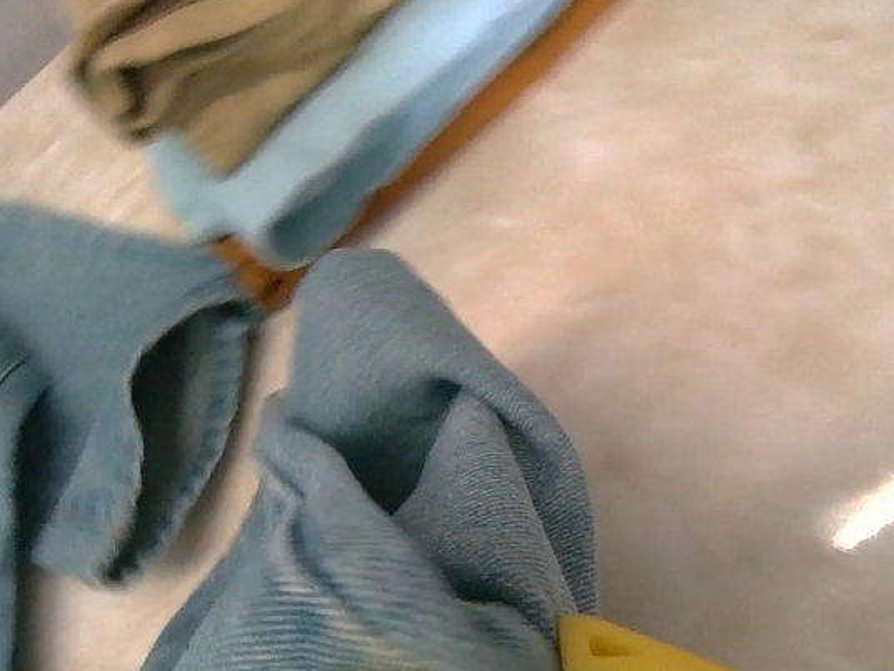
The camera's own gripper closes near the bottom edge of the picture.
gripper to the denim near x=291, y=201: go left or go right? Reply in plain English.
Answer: That's left.
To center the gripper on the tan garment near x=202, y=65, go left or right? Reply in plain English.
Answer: Left, as far as I can tell.
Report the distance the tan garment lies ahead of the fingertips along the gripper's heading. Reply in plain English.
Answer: Approximately 21.2 centimetres.
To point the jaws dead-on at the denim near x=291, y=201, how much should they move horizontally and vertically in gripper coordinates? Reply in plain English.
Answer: Move 10.0 centimetres to the left and 2.9 centimetres up.
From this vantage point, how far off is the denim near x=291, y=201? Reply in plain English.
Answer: Roughly 27.0 centimetres.
